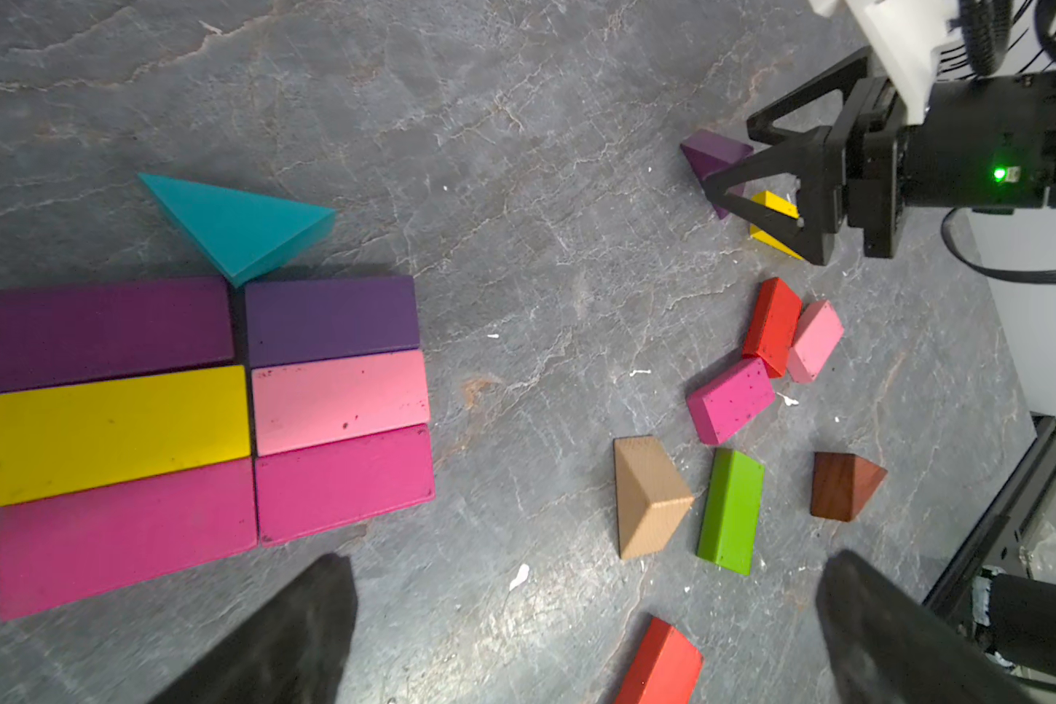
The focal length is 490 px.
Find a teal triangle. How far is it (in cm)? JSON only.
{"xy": [250, 232], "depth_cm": 16.9}
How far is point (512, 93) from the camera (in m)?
0.27
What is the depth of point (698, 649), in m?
0.27
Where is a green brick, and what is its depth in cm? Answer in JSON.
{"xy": [736, 478], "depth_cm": 28.8}
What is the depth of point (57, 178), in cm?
16.7
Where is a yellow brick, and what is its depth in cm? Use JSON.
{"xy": [90, 435], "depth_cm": 15.0}
